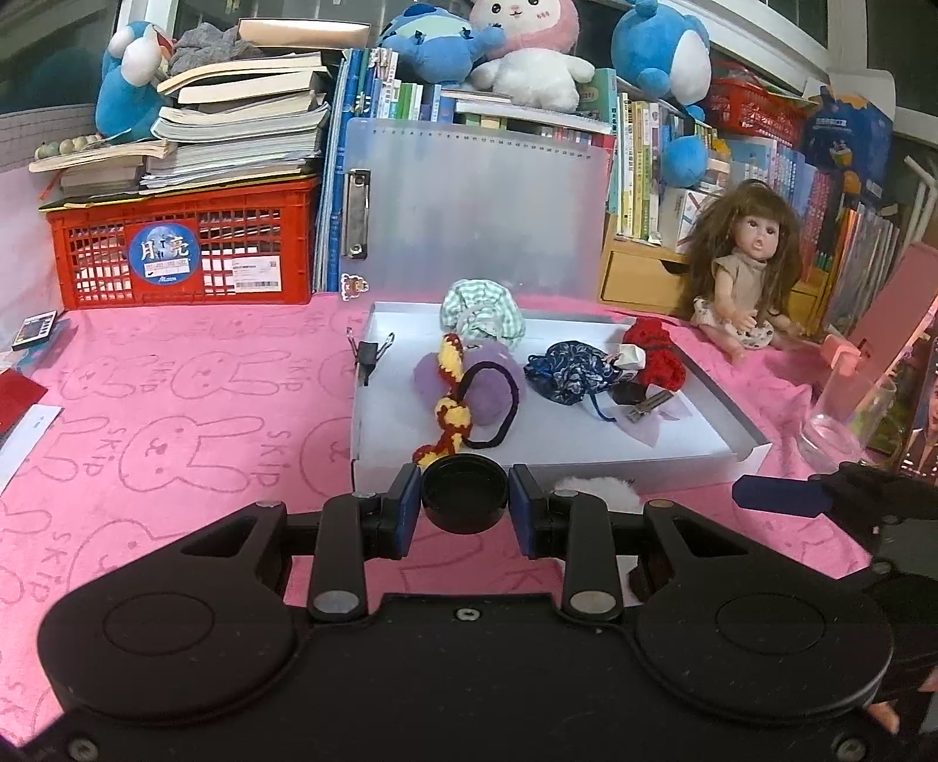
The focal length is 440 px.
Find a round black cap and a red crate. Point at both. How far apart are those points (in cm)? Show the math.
Round black cap: pixel (465, 495), depth ≈ 15.3 cm
Red crate: pixel (182, 246), depth ≈ 42.0 cm
Difference across the image ≈ 38.3 cm
Depth difference = 42.0 − 15.3 = 26.7 cm
Total distance = √(difference across the image² + depth difference²) = √(38.3² + 26.7²) = 46.7 cm
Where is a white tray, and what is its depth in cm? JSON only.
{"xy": [675, 475], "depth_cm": 25.9}
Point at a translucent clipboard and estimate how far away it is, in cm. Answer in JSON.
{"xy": [475, 205], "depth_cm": 48.1}
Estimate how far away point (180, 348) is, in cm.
35.9
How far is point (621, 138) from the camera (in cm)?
53.5
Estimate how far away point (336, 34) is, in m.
0.37
